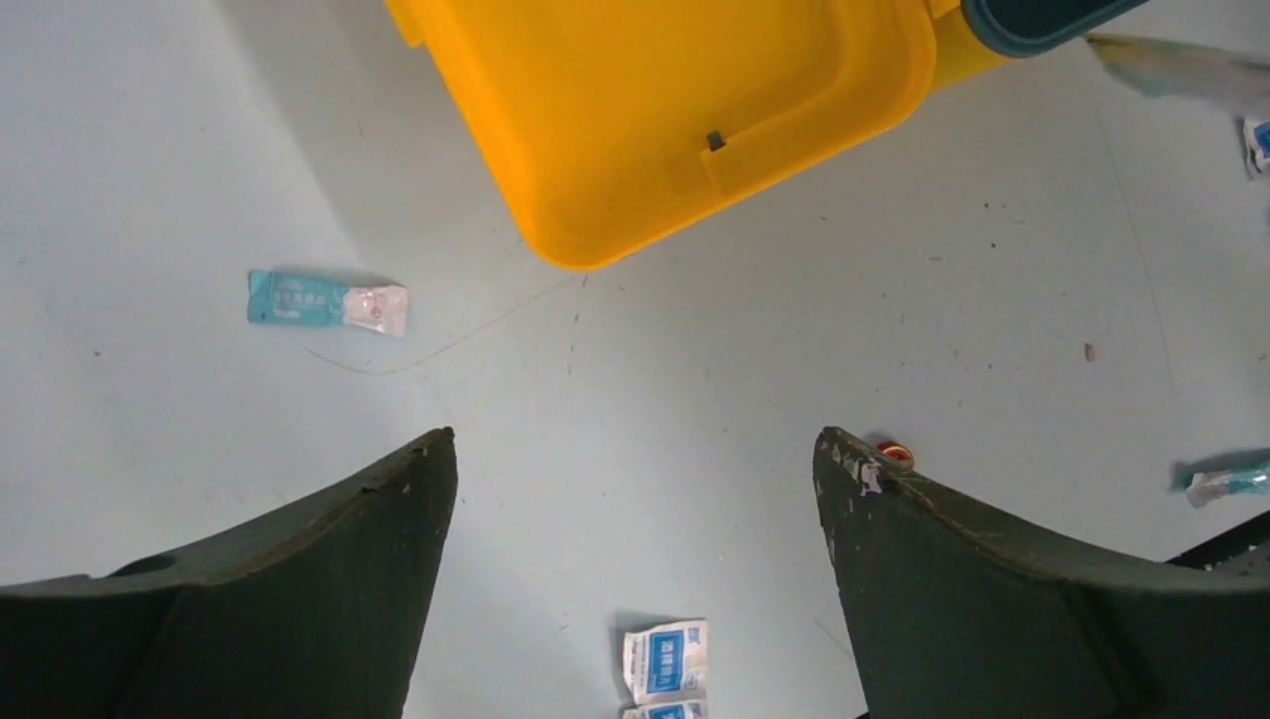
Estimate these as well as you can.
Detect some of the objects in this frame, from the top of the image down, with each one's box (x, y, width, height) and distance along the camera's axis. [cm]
1. yellow plastic bin: [388, 0, 657, 270], 24.9 cm
2. blue and white packet: [247, 271, 162, 66], 30.4 cm
3. blue and white packet: [623, 620, 85, 87], 36.0 cm

